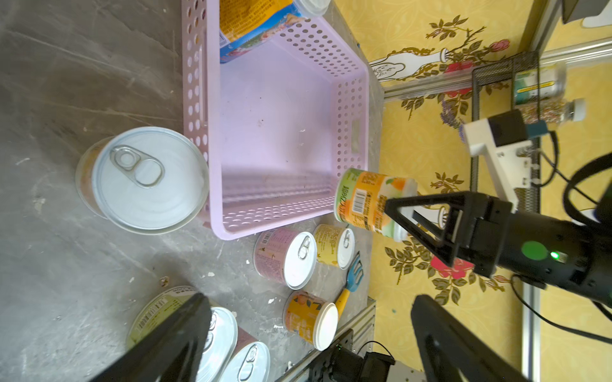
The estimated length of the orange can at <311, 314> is 93 mm.
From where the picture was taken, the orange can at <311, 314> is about 344 mm away.
